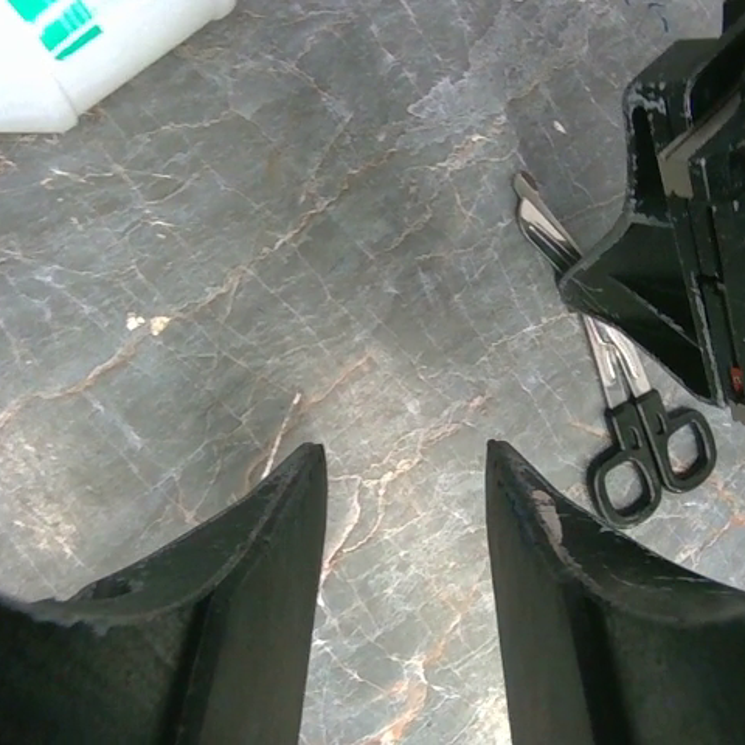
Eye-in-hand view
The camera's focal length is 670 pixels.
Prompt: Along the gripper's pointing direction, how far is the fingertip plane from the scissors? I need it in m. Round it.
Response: Roughly 0.08 meters

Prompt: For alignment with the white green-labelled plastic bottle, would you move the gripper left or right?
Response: Left

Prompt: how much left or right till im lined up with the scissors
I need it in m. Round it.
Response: 0.09 meters right

